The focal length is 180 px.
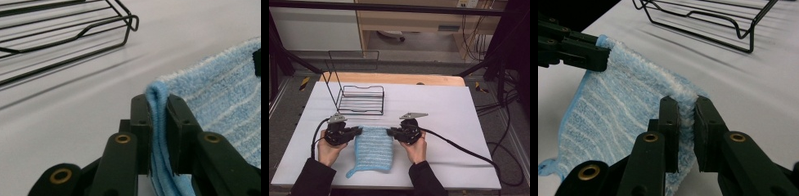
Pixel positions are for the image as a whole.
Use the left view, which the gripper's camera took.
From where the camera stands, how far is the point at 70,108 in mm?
176

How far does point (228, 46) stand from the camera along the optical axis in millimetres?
288

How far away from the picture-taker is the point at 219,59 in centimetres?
12.0

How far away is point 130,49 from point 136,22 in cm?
5.1

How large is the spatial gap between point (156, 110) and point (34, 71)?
15.0 cm

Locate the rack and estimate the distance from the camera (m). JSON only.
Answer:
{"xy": [41, 36], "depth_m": 0.221}

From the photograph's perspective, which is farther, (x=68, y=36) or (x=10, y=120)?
(x=68, y=36)

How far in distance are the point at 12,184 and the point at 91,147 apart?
61 millimetres

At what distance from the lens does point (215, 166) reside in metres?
0.054

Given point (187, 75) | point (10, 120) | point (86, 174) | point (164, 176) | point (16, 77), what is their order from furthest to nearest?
point (16, 77)
point (10, 120)
point (187, 75)
point (164, 176)
point (86, 174)

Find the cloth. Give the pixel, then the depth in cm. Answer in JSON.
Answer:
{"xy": [236, 108], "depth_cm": 12.6}

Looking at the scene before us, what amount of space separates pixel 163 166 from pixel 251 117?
0.089 metres

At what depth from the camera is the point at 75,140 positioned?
16.1cm

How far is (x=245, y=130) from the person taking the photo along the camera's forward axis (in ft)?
0.435

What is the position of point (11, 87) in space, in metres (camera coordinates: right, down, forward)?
(-0.113, -0.010, 0.177)

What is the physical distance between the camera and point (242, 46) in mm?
126

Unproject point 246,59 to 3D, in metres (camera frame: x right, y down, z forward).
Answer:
(0.083, -0.027, 0.129)

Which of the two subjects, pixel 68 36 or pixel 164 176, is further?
pixel 68 36

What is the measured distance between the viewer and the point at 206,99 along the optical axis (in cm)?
11.5
